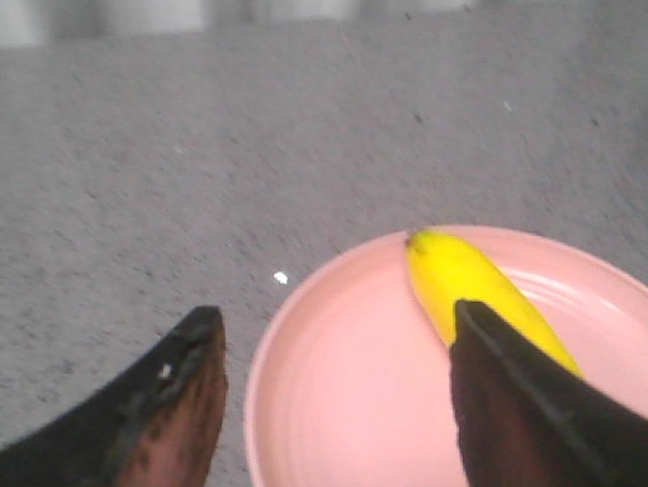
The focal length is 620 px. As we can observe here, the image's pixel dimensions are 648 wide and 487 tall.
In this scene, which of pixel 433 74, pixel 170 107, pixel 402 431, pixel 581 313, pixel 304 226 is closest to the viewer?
pixel 402 431

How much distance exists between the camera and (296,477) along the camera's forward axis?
0.255 meters

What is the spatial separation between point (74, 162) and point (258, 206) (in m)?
0.135

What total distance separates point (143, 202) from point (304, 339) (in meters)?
0.159

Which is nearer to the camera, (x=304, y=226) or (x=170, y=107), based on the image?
(x=304, y=226)

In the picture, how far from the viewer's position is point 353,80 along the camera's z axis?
51.6 centimetres

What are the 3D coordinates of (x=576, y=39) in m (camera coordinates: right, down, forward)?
(0.240, -0.193, 0.581)

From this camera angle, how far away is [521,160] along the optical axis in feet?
1.426

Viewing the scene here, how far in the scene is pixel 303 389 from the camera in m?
0.288

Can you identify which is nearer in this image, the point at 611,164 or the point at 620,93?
the point at 611,164

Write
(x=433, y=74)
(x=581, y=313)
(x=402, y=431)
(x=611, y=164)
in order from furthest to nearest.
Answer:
(x=433, y=74) → (x=611, y=164) → (x=581, y=313) → (x=402, y=431)

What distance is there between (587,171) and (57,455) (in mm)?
421

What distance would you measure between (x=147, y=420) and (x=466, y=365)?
0.054 metres

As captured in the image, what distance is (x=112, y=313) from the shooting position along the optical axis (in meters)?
0.332

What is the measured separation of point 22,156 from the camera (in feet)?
1.417

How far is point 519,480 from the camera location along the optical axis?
84 mm

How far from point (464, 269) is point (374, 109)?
22.6 cm

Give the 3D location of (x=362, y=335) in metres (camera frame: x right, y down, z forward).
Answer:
(0.019, 0.045, 0.313)

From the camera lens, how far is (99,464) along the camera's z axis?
6.4 centimetres

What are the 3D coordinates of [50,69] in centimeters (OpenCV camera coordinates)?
(-23.0, -14.6, 52.4)

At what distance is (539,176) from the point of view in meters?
0.420

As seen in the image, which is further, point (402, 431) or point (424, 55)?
point (424, 55)

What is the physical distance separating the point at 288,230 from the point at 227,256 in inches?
1.62
